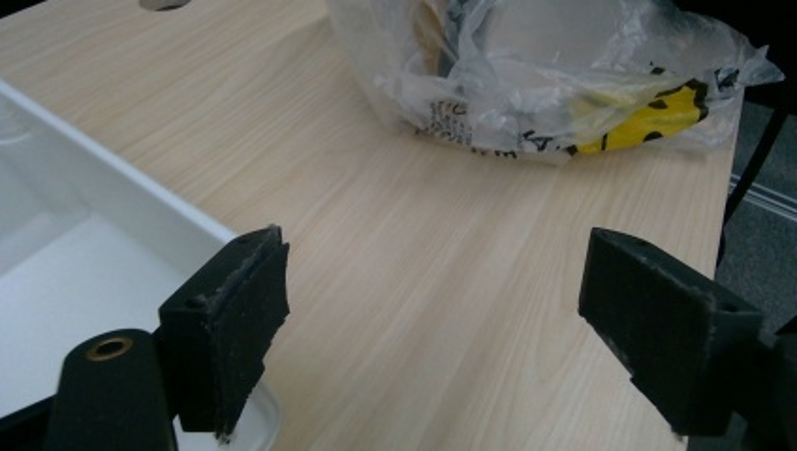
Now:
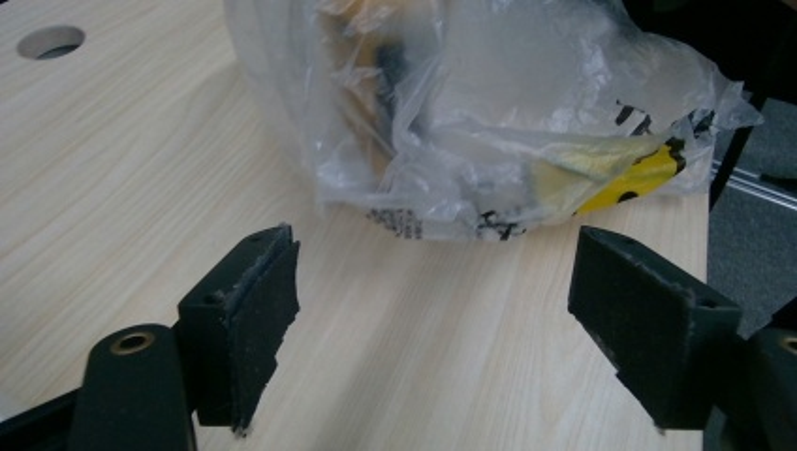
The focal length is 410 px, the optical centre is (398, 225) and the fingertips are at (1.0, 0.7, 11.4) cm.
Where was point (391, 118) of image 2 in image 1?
[458, 31]
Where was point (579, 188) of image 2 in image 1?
[609, 111]
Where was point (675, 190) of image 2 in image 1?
[699, 145]
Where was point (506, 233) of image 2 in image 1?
[542, 147]
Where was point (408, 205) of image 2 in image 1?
[466, 99]
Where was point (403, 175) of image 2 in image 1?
[464, 74]
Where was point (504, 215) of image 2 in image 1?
[542, 132]
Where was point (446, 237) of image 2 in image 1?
[491, 145]
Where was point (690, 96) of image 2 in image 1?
[719, 59]
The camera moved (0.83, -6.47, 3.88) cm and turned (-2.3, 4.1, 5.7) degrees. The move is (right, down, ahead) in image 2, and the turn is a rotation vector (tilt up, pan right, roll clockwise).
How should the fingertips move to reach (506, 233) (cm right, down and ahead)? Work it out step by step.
In image 1: (542, 147)
Lens distortion: small
Corrected for the turn = (542, 147) rotated by (2.3, -4.1, -5.7) degrees = (502, 119)
Shift in y = 119 - 233 = -114 px
Pixels from centre = 119 - 225 = -106 px
Depth = (focal length * move down - pixels from centre * move ahead) / shift = (410 * (-6.47) - (-106) * 3.88) / (-114) = (-2652.7 - (-411.28)) / (-114) = -2241.42 / (-114) = 19.7 cm
Right of the camera = (x - centre x) * depth / focal length = (506 - 398) * 19.7 / 410 = 5.2 cm
Down from the camera = (y - centre y) * depth / focal length = (233 - 225) * 19.7 / 410 = 0.4 cm
Offset = (right, down, depth) - fingertips = (5.2, 0.4, 19.7) - (1.0, 0.7, 11.4) = (4.2, -0.3, 8.3) cm
Is that point where the fingertips would close? no
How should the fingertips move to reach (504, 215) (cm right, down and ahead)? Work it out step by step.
In image 1: (542, 132)
Lens distortion: small
Corrected for the turn = (542, 132) rotated by (2.3, -4.1, -5.7) degrees = (501, 104)
Shift in y = 104 - 215 = -111 px
Pixels from centre = 104 - 225 = -121 px
Depth = (focal length * move down - pixels from centre * move ahead) / shift = (410 * (-6.47) - (-121) * 3.88) / (-111) = (-2652.7 - (-469.48)) / (-111) = -2183.22 / (-111) = 19.7 cm
Right of the camera = (x - centre x) * depth / focal length = (504 - 398) * 19.7 / 410 = 5.1 cm
Down from the camera = (y - centre y) * depth / focal length = (215 - 225) * 19.7 / 410 = -0.5 cm
Offset = (right, down, depth) - fingertips = (5.1, -0.5, 19.7) - (1.0, 0.7, 11.4) = (4.1, -1.2, 8.3) cm
Is that point where the fingertips would close? no
